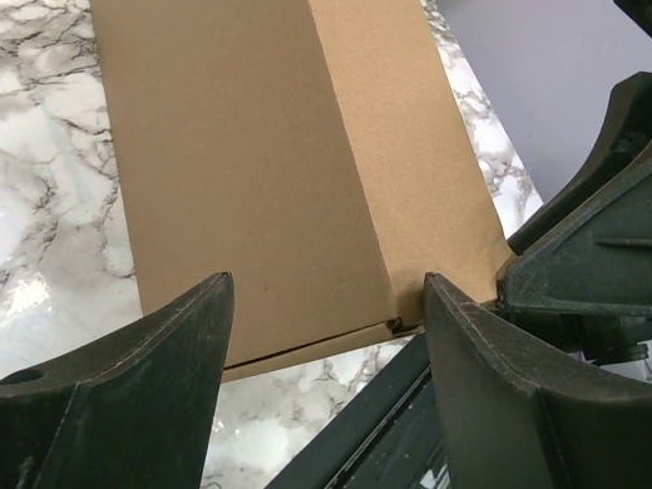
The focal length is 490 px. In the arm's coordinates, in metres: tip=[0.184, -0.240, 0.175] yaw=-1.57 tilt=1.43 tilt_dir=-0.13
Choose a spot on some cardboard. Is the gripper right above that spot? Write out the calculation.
Cardboard: pixel (295, 154)
Spot straight below the gripper: (129, 374)
Offset right in the picture ≈ -0.009 m, after correcting for the viewing angle (in raw pixels, the point is right of the landing spot)
Offset up in the picture ≈ 0.050 m
Picture right, in the arm's axes = (cos(yaw), sin(yaw)) = (cos(-1.57), sin(-1.57)) = (0.001, -1.000)
Picture up, in the arm's axes = (-sin(yaw), cos(yaw)) = (1.000, 0.001)
Move = offset right × picture right + offset up × picture up = -0.009 × (0.001, -1.000) + 0.050 × (1.000, 0.001) = (0.050, 0.009) m
Target = tip + move = (0.184, -0.240) + (0.050, 0.009) = (0.234, -0.231) m
Length of the move = √(0.050² + 0.009²) = 0.051 m
Lined up (within 0.02 m)? 0.051 ≥ 0.02, so no
